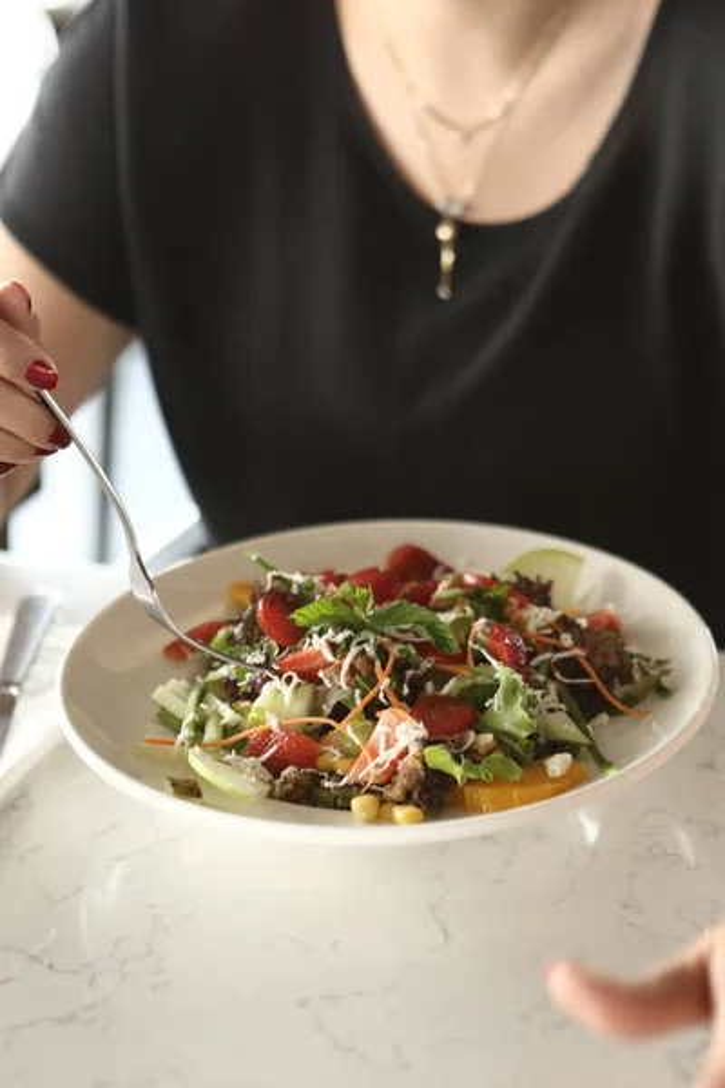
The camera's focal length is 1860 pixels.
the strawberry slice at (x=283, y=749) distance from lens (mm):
729
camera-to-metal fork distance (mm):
793
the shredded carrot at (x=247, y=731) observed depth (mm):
739
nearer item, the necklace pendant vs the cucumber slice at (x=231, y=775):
cucumber slice
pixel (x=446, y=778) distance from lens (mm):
714
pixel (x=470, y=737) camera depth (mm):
727
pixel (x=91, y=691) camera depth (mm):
774
